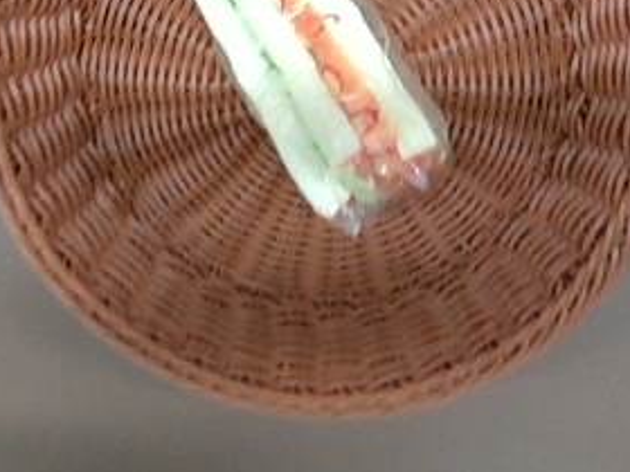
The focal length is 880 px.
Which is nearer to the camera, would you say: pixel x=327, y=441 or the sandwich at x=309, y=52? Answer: The sandwich at x=309, y=52
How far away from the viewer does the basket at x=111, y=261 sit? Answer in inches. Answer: 16 in
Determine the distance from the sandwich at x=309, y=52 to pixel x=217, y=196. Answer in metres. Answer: 0.13 m
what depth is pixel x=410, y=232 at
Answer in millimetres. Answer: 412 mm
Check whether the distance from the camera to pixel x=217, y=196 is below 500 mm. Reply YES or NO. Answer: YES
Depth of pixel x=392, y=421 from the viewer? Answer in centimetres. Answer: 46 cm
